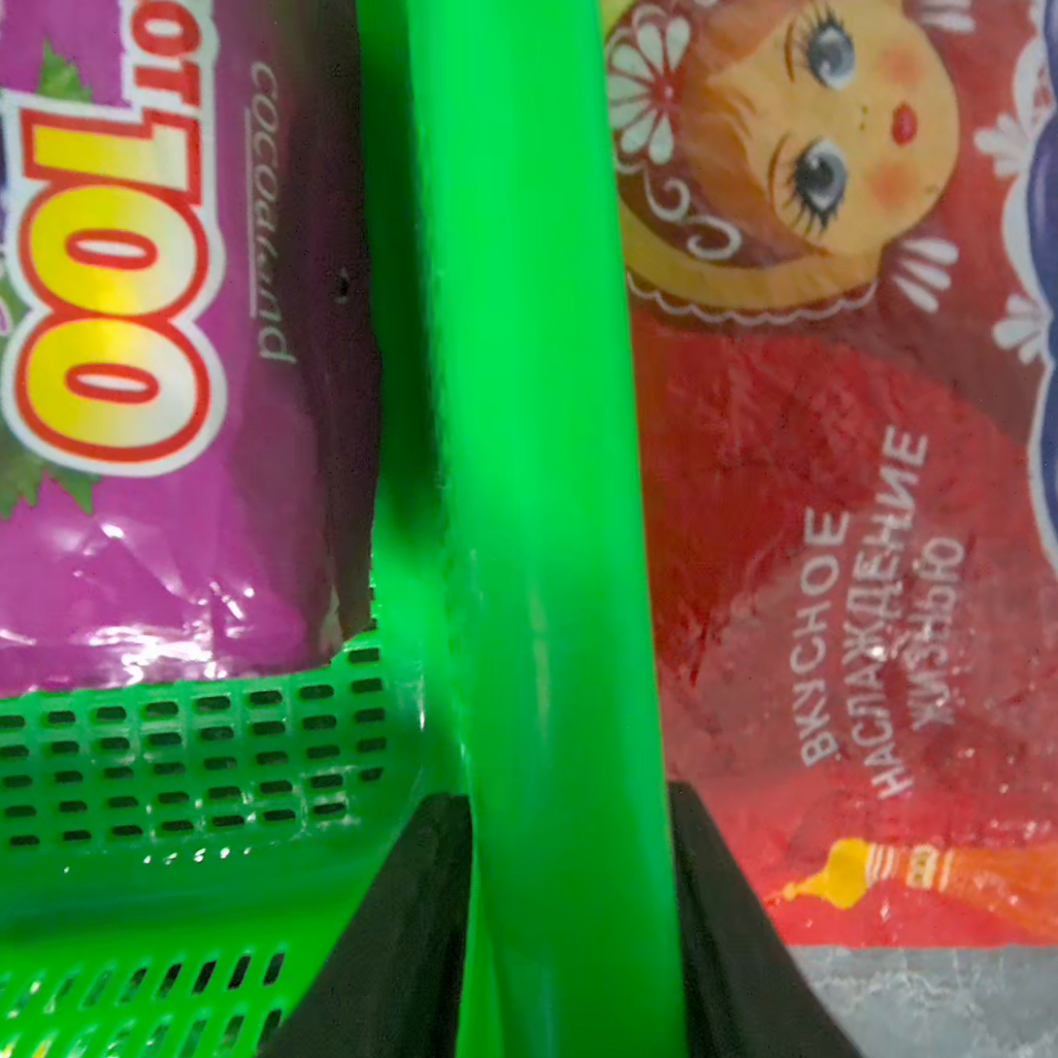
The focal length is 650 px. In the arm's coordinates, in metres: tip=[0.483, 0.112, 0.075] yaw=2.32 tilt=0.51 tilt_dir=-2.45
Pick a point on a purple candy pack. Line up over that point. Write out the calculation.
Purple candy pack: pixel (13, 362)
Where the gripper would land: (563, 846)
Error right in the image: about -0.081 m
Error up in the image: about 0.064 m
Image right, in the arm's axes = (cos(yaw), sin(yaw)) = (cos(2.32), sin(2.32)) = (-0.681, 0.732)
Image up, in the arm's axes = (-sin(yaw), cos(yaw)) = (-0.732, -0.681)
Move = error right * image right + error up * image up = -0.081 * (-0.681, 0.732) + 0.064 * (-0.732, -0.681) = (0.008, -0.103) m
Target = tip + move = (0.483, 0.112) + (0.008, -0.103) = (0.491, 0.009) m
Length of the move = sqrt(0.008^2 + (-0.103)^2) = 0.103 m
Lined up before moving (within 0.02 m)? 0.103 >= 0.02, so no
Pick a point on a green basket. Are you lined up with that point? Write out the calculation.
Green basket: pixel (71, 880)
Where the gripper would land: (563, 846)
Error right in the image: about -0.112 m
Error up in the image: about -0.037 m
Image right, in the arm's axes = (cos(yaw), sin(yaw)) = (cos(2.32), sin(2.32)) = (-0.681, 0.732)
Image up, in the arm's axes = (-sin(yaw), cos(yaw)) = (-0.732, -0.681)
Move = error right * image right + error up * image up = -0.112 * (-0.681, 0.732) + (-0.037) * (-0.732, -0.681) = (0.103, -0.057) m
Target = tip + move = (0.483, 0.112) + (0.103, -0.057) = (0.586, 0.055) m
Length of the move = sqrt(0.103^2 + (-0.057)^2) = 0.118 m
Lined up (within 0.02 m)? 0.118 >= 0.02, so no
